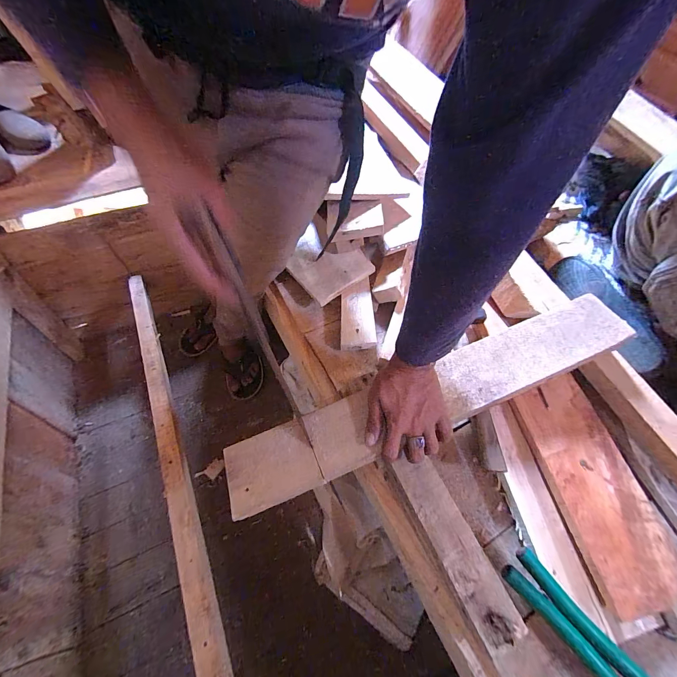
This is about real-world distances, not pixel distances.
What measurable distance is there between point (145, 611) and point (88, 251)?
0.835 meters

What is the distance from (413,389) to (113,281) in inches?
35.79

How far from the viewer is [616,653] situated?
352 millimetres

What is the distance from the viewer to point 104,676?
612 mm

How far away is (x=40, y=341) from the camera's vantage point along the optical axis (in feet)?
2.750

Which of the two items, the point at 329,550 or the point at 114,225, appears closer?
the point at 329,550

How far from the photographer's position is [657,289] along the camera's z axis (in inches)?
18.11

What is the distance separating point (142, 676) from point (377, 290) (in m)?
0.860

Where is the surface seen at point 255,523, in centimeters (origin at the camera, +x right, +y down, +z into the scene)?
(-20.2, 45.0, 79.2)

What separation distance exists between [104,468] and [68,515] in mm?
123

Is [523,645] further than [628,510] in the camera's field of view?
No

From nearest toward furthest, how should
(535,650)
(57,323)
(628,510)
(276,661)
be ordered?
(535,650), (628,510), (276,661), (57,323)

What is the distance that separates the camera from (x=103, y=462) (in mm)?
854

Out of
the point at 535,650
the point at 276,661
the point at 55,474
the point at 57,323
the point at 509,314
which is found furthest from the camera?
the point at 57,323

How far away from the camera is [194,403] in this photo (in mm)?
938

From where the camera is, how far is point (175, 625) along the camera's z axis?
0.685 m

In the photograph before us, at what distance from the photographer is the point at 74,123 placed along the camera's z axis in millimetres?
738

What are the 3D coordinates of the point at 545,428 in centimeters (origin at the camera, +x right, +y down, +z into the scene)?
(29.6, 12.9, 46.5)

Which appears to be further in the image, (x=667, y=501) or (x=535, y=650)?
(x=667, y=501)

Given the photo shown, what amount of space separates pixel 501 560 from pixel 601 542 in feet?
0.386

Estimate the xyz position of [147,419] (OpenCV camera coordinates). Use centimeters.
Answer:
(-55.2, 23.5, 93.8)

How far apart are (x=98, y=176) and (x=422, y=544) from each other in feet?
3.367

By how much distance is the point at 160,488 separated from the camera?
835 mm
